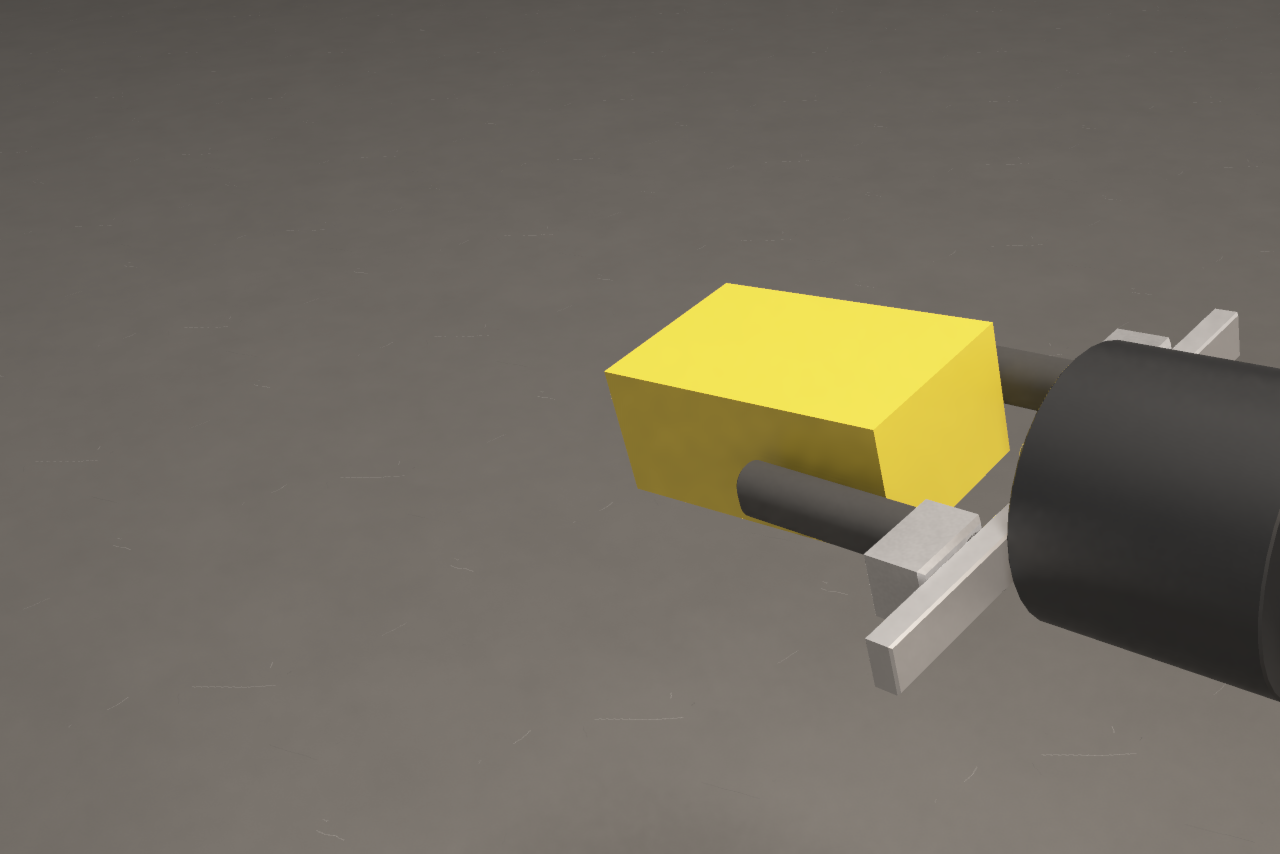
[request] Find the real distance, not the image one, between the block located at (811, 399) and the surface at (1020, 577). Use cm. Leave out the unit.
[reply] 6.1
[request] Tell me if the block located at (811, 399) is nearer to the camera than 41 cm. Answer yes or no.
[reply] Yes.
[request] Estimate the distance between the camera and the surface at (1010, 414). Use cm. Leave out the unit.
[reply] 90.1
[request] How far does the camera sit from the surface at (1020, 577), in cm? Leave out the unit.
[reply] 27.3
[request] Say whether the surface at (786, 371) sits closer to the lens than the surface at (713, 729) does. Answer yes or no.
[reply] Yes.
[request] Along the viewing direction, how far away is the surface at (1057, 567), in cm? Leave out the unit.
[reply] 26.5
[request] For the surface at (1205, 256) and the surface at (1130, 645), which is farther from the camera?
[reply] surface at (1205, 256)
